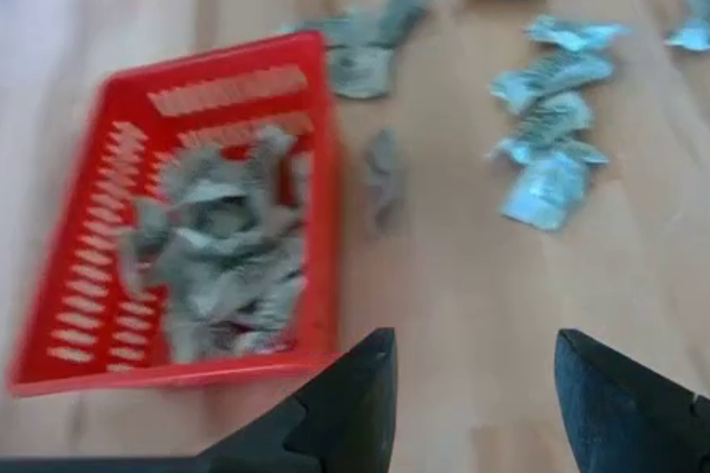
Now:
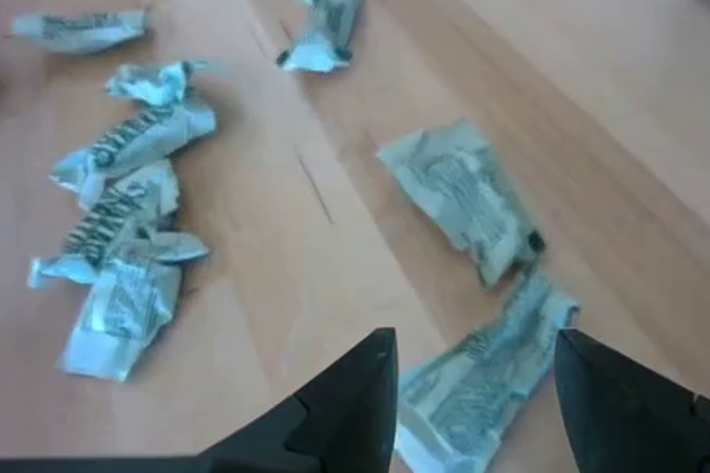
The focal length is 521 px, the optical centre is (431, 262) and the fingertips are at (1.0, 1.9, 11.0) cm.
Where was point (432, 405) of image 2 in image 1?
out of view
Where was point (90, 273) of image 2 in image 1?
[528, 157]
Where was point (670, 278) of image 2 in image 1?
out of view
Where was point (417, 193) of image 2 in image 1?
out of view
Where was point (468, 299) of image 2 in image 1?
out of view
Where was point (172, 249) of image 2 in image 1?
[589, 154]
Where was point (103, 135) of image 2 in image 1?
[531, 64]
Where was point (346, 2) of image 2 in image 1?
out of view
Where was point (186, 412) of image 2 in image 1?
[594, 261]
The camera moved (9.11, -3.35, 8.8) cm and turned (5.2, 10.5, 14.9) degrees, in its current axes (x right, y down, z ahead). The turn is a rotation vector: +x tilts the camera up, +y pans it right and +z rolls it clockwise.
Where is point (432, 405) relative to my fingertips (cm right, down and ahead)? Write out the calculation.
Match in image 1: out of view, so can't triangulate
Depth by eye: about 11.9 cm
Right of the camera = (x - centre x) * depth / focal length = (432 - 431) * 11.9 / 521 = 0.0 cm
Down from the camera = (y - centre y) * depth / focal length = (405 - 262) * 11.9 / 521 = 3.3 cm
From the fingertips = (right, down, depth) - fingertips = (0.0, 3.3, 11.9) - (1.0, 1.9, 11.0) = (-1.0, 1.4, 0.9) cm
Would the fingertips close on that exact spot? maybe
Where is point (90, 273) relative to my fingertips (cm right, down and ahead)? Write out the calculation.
Match in image 1: (528, 157)
Lens distortion: small
Corrected for the turn = (528, 157) rotated by (-5.2, -10.5, -14.9) degrees = (408, 198)
Parallax in x = 408 - 90 = 318 px
Pixels from centre = 408 - 431 = -23 px
Depth = (focal length * move right - pixels from centre * move ahead) / parallax = (521 * 9.11 - (-23) * 8.8) / 318 = (4746.31 - (-202.4)) / 318 = 4948.71 / 318 = 15.6 cm
Right of the camera = (x - centre x) * depth / focal length = (90 - 431) * 15.6 / 521 = -10.2 cm
Down from the camera = (y - centre y) * depth / focal length = (273 - 262) * 15.6 / 521 = 0.3 cm
From the fingertips = (right, down, depth) - fingertips = (-10.2, 0.3, 15.6) - (1.0, 1.9, 11.0) = (-11.2, -1.6, 4.6) cm
Would the fingertips close on that exact spot? no
